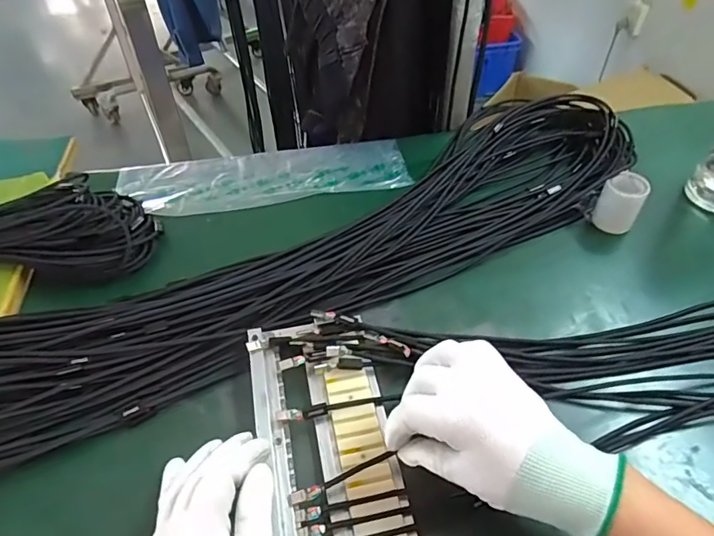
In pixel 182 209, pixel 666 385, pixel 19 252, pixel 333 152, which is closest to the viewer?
pixel 666 385

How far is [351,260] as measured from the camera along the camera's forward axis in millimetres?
487

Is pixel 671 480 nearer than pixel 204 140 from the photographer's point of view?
Yes

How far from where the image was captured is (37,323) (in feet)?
1.429

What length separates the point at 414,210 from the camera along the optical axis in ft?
1.711

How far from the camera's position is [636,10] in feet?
4.777

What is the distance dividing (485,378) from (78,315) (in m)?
0.351

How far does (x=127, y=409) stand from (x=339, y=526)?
0.189 metres

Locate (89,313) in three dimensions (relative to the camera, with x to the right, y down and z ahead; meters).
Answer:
(-0.236, 0.040, 0.446)

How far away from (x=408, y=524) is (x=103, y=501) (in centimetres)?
21.9

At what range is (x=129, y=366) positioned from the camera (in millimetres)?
417

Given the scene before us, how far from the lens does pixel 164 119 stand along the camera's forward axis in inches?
33.63

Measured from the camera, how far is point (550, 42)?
1.914 metres

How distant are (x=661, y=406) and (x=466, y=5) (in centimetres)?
43.8

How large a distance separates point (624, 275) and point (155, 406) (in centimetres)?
44.6

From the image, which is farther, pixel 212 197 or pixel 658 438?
pixel 212 197

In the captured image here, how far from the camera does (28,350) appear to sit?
415 mm

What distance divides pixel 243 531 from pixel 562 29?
79.27 inches

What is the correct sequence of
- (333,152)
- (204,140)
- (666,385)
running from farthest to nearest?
(204,140)
(333,152)
(666,385)

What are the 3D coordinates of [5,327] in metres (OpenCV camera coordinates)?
(-0.299, 0.050, 0.429)

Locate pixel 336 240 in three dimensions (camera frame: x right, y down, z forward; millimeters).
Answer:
(-20, -27, 497)

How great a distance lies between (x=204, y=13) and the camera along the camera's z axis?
1.235m

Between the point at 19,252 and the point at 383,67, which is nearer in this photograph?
the point at 19,252
